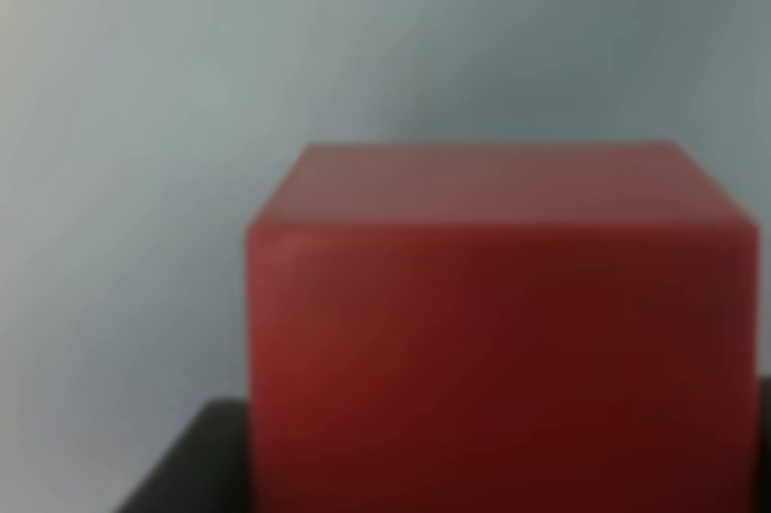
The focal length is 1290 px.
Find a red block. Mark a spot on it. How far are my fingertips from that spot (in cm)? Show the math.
Where the fingertips would meet: pixel (481, 464), depth: about 12.0 cm
Red block: pixel (505, 333), depth: about 10.0 cm
Forward = object depth - fingertip depth = 10.0 - 12.0 = -2.0 cm
Right of the fingertips: about 0.1 cm
Down from the fingertips: about -1.5 cm
Total distance = sqrt(forward^2 + right^2 + down^2) = sqrt((-2.0)^2 + 0.1^2 + (-1.5)^2) = 2.5 cm
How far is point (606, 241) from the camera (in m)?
0.099
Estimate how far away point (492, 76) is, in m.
0.194
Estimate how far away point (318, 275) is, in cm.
10.0
